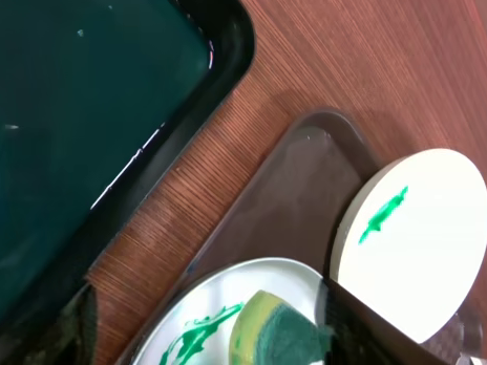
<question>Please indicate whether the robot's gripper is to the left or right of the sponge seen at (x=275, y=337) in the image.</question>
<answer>left</answer>
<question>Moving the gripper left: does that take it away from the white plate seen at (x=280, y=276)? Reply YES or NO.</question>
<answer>YES.</answer>
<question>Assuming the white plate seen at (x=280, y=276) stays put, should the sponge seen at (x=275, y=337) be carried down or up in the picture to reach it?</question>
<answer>up</answer>
